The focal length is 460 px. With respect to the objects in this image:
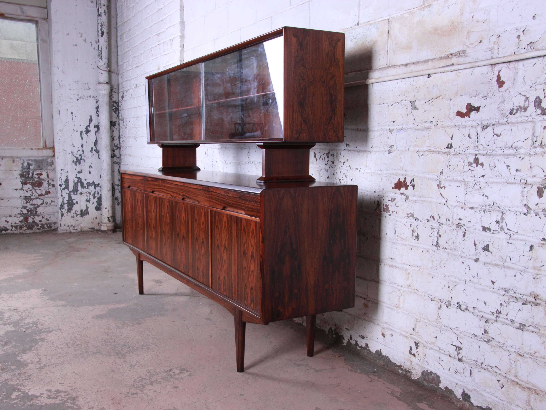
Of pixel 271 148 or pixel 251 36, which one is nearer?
pixel 271 148

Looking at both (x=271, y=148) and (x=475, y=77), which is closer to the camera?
(x=475, y=77)

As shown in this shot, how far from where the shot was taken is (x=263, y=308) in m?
2.02

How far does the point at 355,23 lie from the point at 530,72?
38.8 inches

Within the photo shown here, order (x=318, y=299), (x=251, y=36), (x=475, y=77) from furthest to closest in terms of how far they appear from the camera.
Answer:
(x=251, y=36)
(x=318, y=299)
(x=475, y=77)

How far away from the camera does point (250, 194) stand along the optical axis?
2.02 metres

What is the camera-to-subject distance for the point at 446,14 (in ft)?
6.32

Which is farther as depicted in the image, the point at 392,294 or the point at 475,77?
the point at 392,294

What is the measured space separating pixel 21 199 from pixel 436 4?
17.3 feet

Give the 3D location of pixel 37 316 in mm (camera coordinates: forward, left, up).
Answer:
(2940, 1533, -726)

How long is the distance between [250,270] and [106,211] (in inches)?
167

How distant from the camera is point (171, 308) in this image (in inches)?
124

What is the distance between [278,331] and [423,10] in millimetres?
1887

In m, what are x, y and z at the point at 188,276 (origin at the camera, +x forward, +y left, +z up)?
(2.67, 0.50, -0.42)

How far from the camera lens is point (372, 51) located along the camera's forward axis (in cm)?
229

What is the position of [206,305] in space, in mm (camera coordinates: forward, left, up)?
(3204, 472, -705)

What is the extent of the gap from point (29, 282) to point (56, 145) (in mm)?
2391

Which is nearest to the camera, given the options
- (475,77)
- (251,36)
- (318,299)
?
(475,77)

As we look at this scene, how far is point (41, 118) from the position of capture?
18.4 ft

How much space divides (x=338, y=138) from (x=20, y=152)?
15.4 ft

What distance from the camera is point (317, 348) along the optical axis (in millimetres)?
2513

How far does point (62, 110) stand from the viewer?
5531 millimetres

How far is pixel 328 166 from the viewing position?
260cm
